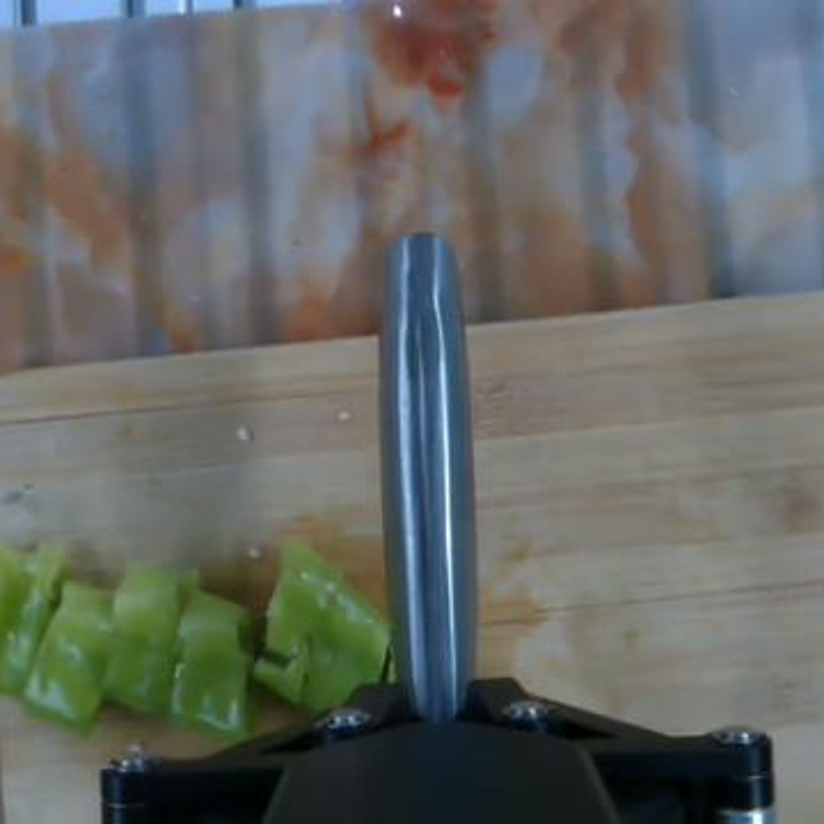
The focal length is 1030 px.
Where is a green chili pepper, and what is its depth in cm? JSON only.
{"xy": [67, 676], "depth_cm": 32.2}
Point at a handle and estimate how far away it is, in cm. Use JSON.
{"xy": [429, 529], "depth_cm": 14.9}
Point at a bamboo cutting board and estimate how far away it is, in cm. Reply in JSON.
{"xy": [745, 472], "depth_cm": 34.0}
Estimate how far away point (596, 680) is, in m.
0.337
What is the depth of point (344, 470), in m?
0.345
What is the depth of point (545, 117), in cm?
37.0
